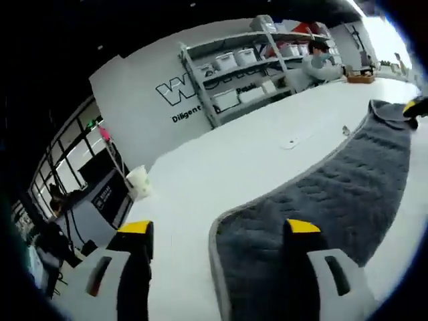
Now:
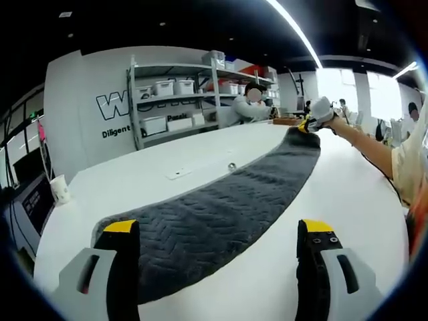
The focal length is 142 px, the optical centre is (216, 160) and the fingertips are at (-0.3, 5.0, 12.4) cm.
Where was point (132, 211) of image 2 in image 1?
[266, 196]
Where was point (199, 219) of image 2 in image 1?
[352, 194]
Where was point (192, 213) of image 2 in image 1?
[341, 187]
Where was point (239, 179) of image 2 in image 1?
[364, 144]
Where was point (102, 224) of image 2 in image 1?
[224, 221]
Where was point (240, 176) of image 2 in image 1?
[363, 141]
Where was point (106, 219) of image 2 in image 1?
[229, 213]
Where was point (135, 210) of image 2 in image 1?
[270, 194]
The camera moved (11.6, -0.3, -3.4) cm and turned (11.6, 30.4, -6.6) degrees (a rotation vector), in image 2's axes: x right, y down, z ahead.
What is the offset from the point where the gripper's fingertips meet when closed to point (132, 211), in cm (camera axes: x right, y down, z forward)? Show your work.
In image 1: (266, 196)
Lens distortion: too large to triangulate
Depth by eye ~ 22.1 cm
Right of the camera ~ -15.8 cm
Down from the camera ~ 9.7 cm
Offset = (right, down, depth) - fingertips = (-15.8, 9.7, 22.1) - (-0.3, 5.0, 12.4) = (-15.5, 4.7, 9.7) cm
Would closing now pinch that exact spot? no
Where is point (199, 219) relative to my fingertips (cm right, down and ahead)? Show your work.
In image 1: (352, 194)
Lens distortion: too large to triangulate
Depth by eye ~ 20.3 cm
Right of the camera ~ -2.6 cm
Down from the camera ~ 9.1 cm
Offset = (right, down, depth) - fingertips = (-2.6, 9.1, 20.3) - (-0.3, 5.0, 12.4) = (-2.3, 4.1, 7.9) cm
Would closing now pinch that exact spot? no
